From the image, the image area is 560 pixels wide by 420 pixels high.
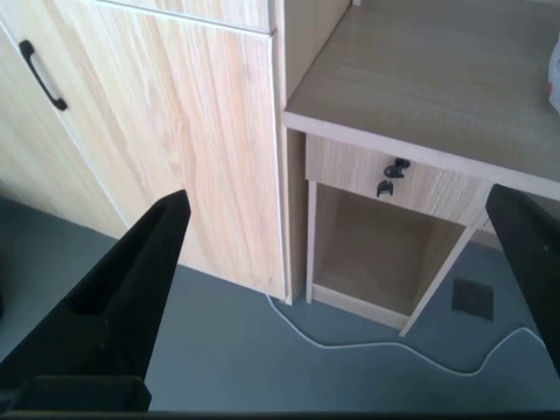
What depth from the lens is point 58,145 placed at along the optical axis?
32.85 inches

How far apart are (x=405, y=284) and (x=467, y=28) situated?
0.617 meters

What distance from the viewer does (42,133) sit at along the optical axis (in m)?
0.821

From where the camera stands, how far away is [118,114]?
677mm

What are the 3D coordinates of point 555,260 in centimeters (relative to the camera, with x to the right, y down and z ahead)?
(6.7, 1.2, 9.0)

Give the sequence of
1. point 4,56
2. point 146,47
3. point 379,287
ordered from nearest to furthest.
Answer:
1. point 146,47
2. point 4,56
3. point 379,287

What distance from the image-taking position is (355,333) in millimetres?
1062

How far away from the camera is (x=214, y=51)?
0.505 metres

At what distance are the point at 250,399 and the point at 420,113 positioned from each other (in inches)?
31.32

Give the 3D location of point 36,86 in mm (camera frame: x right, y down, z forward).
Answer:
(-423, -215, 705)

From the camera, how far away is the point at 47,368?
0.243 ft

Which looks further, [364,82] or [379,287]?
[379,287]

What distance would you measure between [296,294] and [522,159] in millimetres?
725

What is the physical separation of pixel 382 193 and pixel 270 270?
42.8 centimetres

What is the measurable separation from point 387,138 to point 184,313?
2.673ft

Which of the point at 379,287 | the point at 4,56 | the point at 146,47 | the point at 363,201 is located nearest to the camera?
the point at 146,47

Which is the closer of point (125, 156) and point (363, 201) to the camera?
point (125, 156)

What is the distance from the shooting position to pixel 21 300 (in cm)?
115.1

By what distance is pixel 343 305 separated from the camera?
3.456 ft

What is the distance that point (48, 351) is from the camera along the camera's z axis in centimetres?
7.7

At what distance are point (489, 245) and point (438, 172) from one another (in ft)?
2.682

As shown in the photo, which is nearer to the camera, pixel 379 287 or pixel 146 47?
pixel 146 47

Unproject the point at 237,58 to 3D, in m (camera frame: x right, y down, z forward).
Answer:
(-0.053, -0.191, 0.500)
